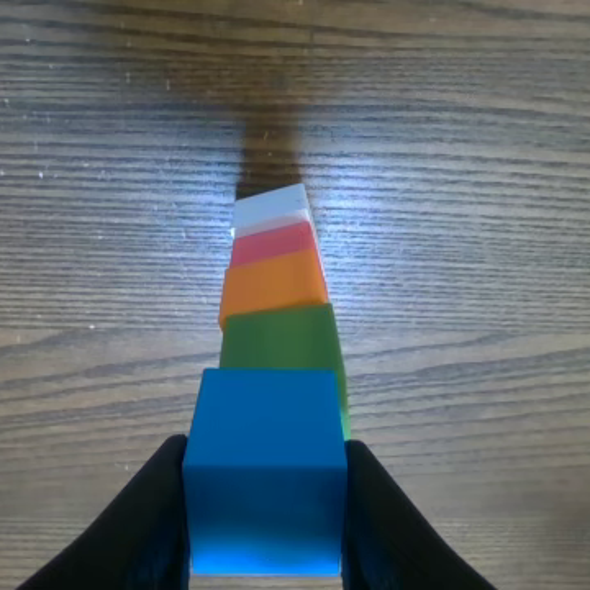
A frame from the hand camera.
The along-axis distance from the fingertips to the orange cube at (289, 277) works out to 5.8 centimeters.
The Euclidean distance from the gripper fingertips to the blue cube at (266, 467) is 2.1 centimeters.
